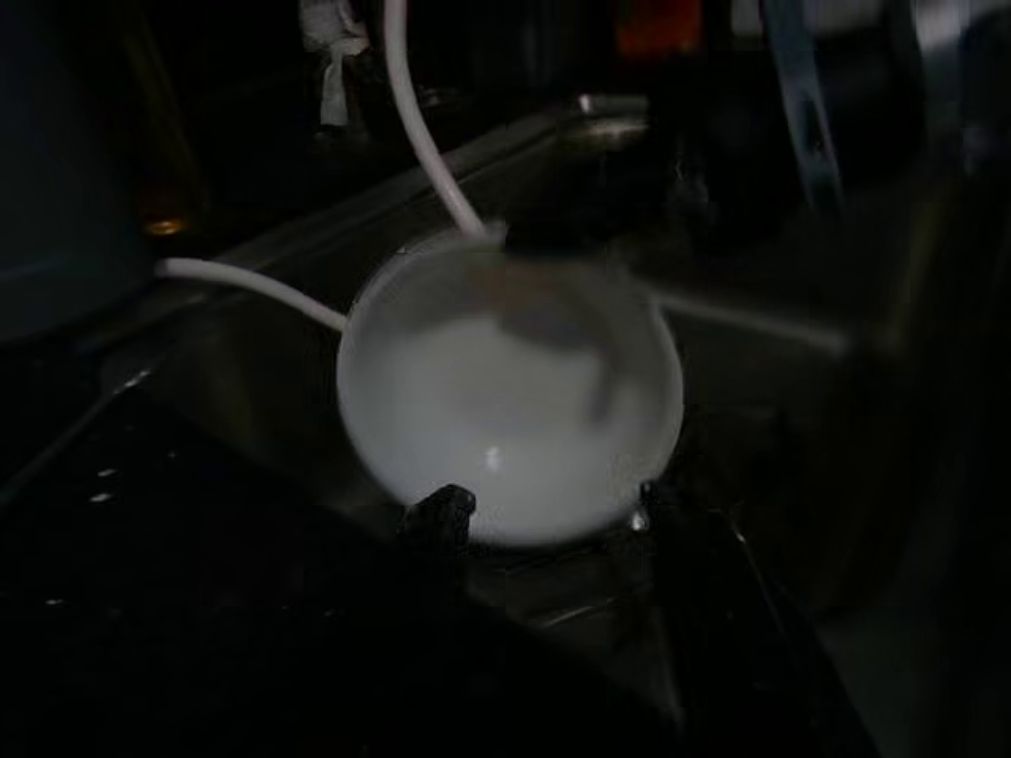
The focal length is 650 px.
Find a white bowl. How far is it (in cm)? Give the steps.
Location: (499, 378)
Edge pixels: (339, 358), (676, 434)
Size in pixels = √((676 - 339)² + (434 - 358)²) = 345 px
True size ≈ 13.8 cm
Distance from the camera = focal length · true size / size in pixels = 650 · 13.8 / 345 = 26.0 cm
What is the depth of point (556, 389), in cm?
28.2
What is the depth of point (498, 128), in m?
0.527
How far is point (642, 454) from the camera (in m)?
0.265
